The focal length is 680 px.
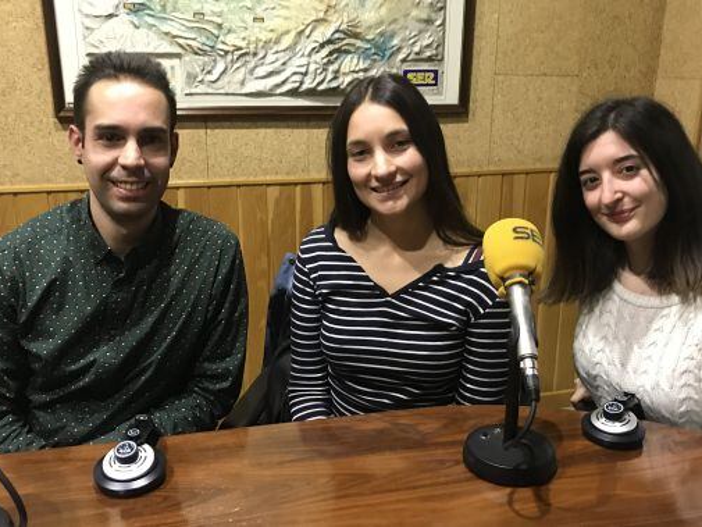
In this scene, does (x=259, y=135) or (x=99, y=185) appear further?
(x=259, y=135)

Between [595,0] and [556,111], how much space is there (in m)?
0.46

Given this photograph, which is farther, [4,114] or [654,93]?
[654,93]

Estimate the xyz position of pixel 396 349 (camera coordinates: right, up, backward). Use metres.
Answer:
(0.11, -0.21, -1.66)

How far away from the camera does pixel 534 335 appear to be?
3.18 ft

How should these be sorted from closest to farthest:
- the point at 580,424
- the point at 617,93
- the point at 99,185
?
1. the point at 580,424
2. the point at 99,185
3. the point at 617,93

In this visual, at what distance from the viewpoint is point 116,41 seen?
7.65 feet

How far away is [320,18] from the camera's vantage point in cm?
248

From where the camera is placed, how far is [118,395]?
1673mm

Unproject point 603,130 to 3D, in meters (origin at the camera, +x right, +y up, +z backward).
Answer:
(0.58, 0.30, -1.53)

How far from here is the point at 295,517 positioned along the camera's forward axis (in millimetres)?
1041

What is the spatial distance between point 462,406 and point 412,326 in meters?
0.32

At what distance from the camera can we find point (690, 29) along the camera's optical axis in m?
2.71

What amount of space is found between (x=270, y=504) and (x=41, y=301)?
85 centimetres

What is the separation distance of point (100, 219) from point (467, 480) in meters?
1.06

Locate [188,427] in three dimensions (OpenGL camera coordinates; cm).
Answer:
(-40, -40, -165)

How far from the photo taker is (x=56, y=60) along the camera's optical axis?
230cm

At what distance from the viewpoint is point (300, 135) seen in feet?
8.55

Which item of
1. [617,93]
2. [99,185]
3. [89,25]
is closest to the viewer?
[99,185]

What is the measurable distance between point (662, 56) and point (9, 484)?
114 inches

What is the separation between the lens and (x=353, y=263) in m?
1.72

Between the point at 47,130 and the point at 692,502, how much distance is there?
2.25 meters
